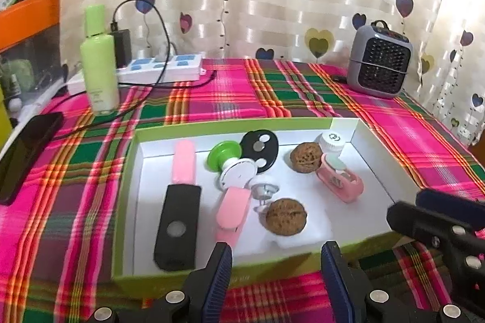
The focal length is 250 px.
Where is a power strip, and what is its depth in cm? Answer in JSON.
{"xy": [184, 67], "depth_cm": 35.2}
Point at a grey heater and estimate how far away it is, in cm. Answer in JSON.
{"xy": [381, 53], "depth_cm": 36.8}
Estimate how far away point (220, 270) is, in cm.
9.6
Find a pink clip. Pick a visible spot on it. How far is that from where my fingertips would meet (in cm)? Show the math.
Where the fingertips would meet: pixel (275, 250), depth: about 13.1 cm
Pink clip: pixel (234, 209), depth: about 17.1 cm
Ahead = object depth - fingertip depth = 17.1 - 13.1 = 4.0 cm
Right of the fingertips: about -2.9 cm
Down from the fingertips: about -1.8 cm
Straight-line distance = sqrt(ahead^2 + right^2 + down^2) = sqrt(4.0^2 + (-2.9)^2 + (-1.8)^2) = 5.3 cm
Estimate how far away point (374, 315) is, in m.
0.07
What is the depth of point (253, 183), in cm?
20.0
